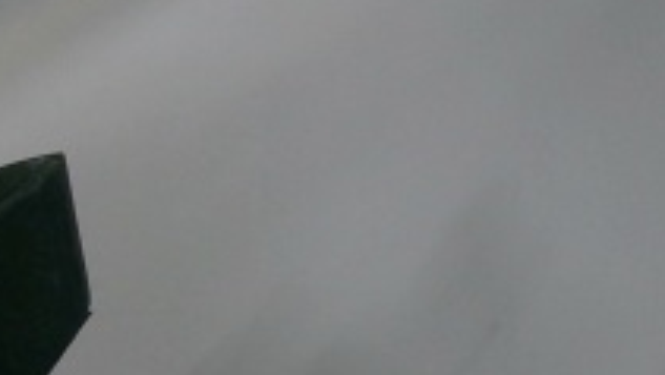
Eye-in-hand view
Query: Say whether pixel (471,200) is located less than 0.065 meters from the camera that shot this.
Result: nope
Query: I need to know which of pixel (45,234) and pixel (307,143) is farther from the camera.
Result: That would be pixel (307,143).
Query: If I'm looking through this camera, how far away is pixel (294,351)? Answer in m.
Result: The camera is 0.137 meters from pixel (294,351).
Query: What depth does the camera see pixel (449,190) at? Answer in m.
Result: 0.162 meters from the camera.
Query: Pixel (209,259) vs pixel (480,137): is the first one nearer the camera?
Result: yep
